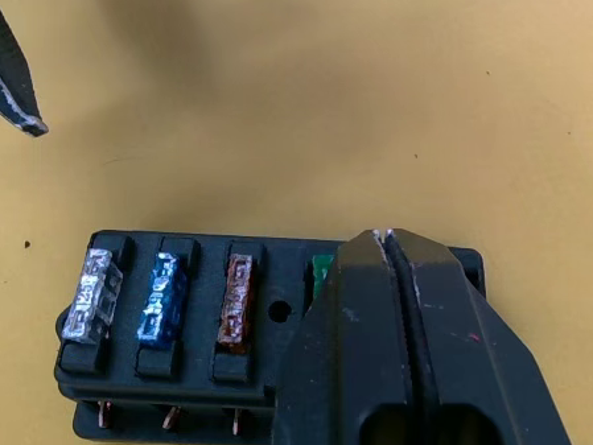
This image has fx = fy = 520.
The 3D distance between the spot at pixel (539, 262) and the spot at pixel (264, 198) comes to 76 mm.
The estimated depth of the spot at pixel (264, 361) from the camera is 112 mm.
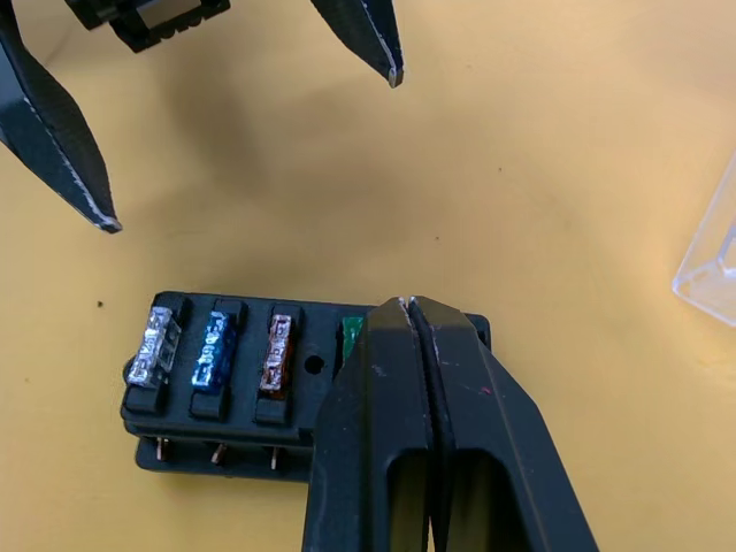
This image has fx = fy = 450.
The 3D distance between the spot at pixel (351, 41) and the spot at pixel (317, 365) comes to 89 mm.
The estimated depth of the spot at pixel (220, 351) from the camera is 114 mm.
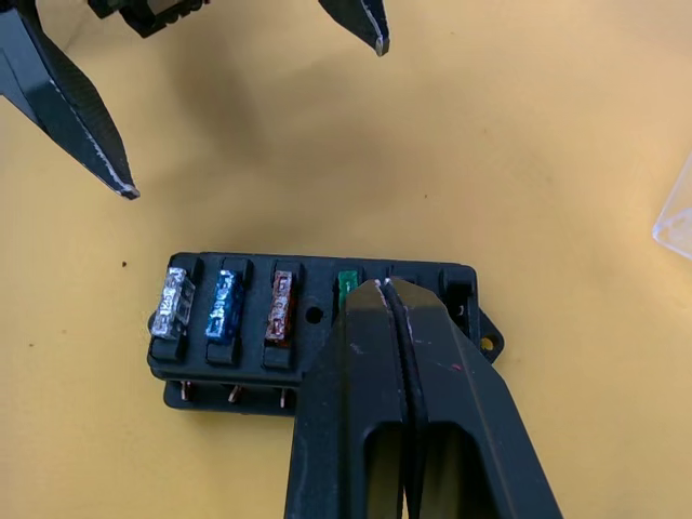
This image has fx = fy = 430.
The 3D distance between the spot at pixel (261, 413) and the spot at pixel (247, 468) comes to 18 mm.
The estimated depth of the spot at pixel (500, 406) from the camera is 62 mm.
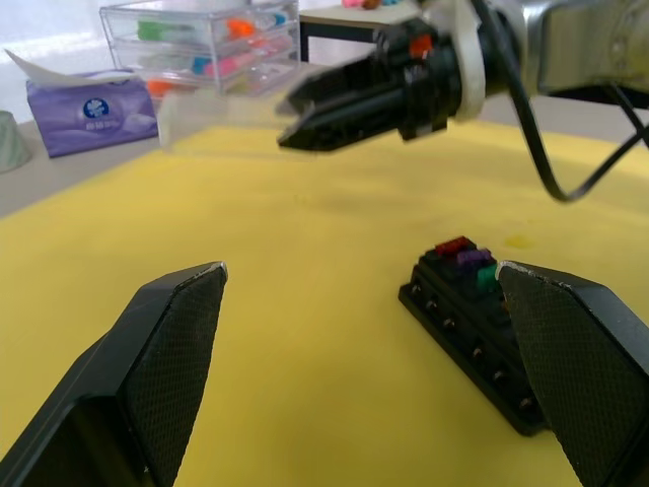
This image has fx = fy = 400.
The 3D distance between the spot at pixel (217, 295) and the spot at pixel (566, 72) comes to 231 mm.
The estimated depth of the spot at pixel (217, 295) from the camera is 95 mm.
